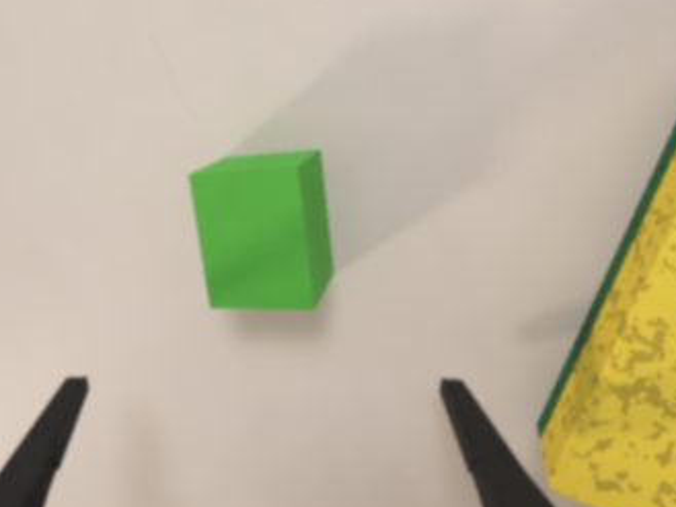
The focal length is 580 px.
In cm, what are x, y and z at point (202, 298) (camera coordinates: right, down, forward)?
(-4.1, 1.4, 17.1)

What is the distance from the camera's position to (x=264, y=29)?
0.14 meters

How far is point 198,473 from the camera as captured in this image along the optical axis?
7.59 inches

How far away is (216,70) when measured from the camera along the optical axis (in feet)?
0.48

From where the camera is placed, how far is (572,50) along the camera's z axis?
0.430 ft

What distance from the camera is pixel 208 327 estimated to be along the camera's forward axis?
0.17m

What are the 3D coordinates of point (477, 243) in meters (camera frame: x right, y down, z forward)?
(0.034, -0.003, 0.149)

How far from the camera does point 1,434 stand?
207mm

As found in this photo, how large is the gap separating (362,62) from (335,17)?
1.3 centimetres

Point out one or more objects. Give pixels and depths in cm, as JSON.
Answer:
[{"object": "block", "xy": [264, 230], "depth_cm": 13.4}]

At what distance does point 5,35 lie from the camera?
0.15 meters

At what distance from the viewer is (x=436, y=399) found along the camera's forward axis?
6.54 inches
